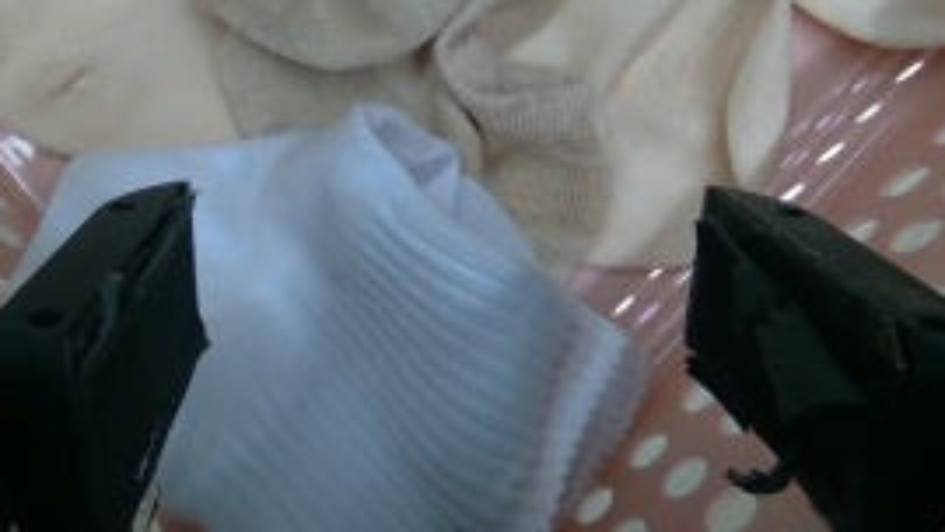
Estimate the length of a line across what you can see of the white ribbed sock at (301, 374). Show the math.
Physical size ≈ 7.7 cm
Opposite edges: (166, 500), (490, 200)
Size in the image = √((490 - 166)² + (500 - 200)²) = 442 px
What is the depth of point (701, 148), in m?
0.167
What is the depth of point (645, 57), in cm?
16.9
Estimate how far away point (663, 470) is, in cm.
14.0
